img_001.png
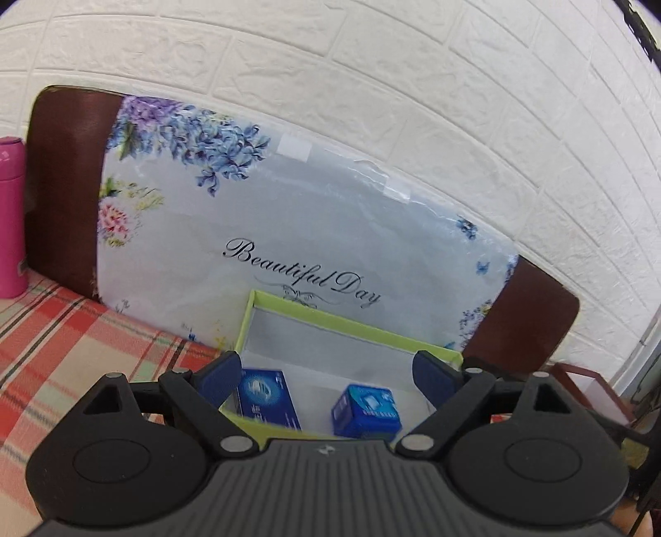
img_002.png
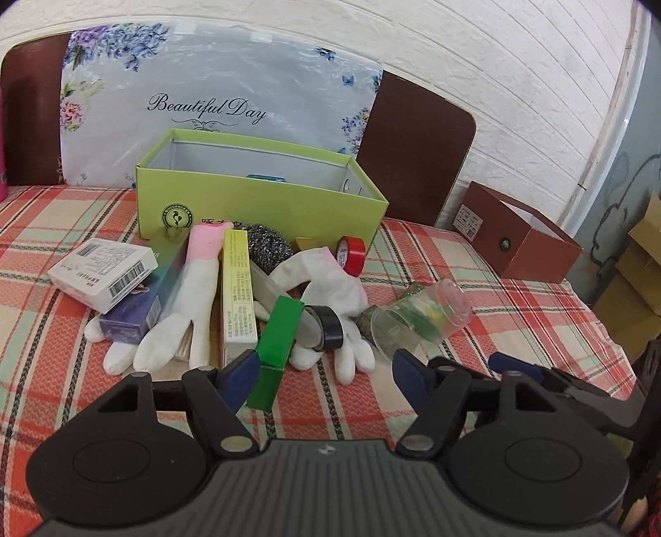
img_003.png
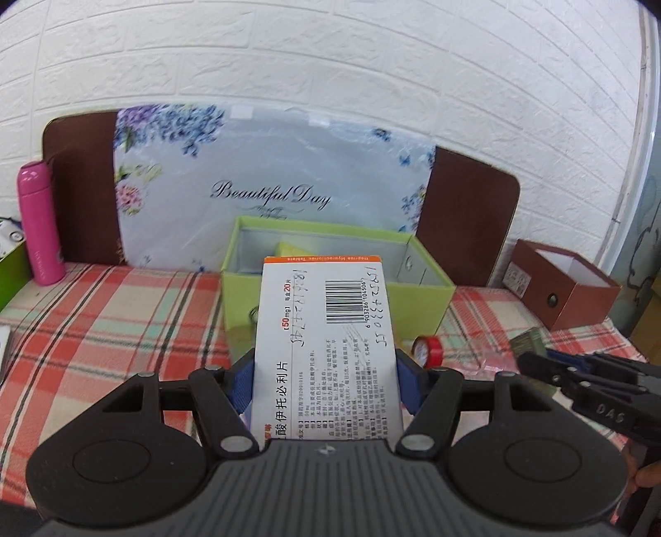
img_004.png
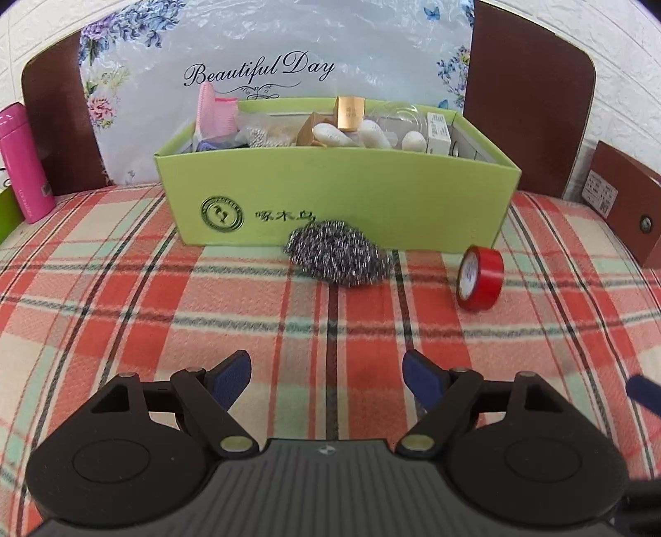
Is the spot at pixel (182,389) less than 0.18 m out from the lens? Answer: Yep
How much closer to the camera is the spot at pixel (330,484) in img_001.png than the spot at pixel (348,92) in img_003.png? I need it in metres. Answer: 0.343
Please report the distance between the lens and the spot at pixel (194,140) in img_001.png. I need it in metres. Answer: 0.249
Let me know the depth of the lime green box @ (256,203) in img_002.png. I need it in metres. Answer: 0.308
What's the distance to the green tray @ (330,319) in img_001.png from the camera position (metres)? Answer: 0.344
